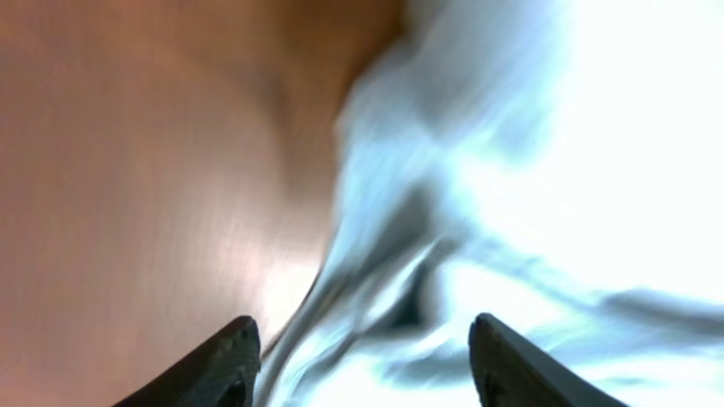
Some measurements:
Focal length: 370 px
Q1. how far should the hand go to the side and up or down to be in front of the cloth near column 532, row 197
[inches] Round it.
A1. Go 3 inches to the right and 0 inches up.

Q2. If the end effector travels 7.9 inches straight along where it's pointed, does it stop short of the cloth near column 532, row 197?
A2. Nope.

